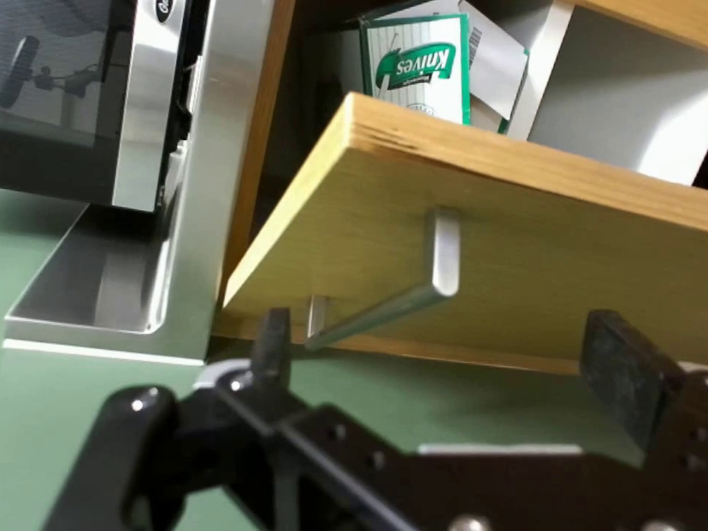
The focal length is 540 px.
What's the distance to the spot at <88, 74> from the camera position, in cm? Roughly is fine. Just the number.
48
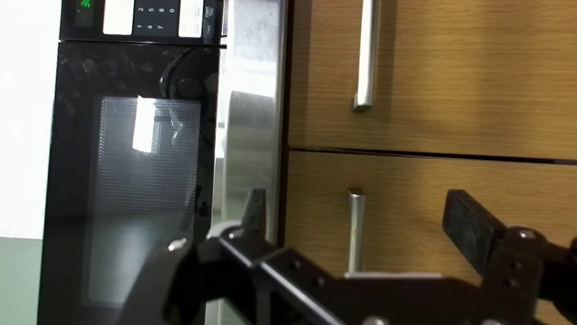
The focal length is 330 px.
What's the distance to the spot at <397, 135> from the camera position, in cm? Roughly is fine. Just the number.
24
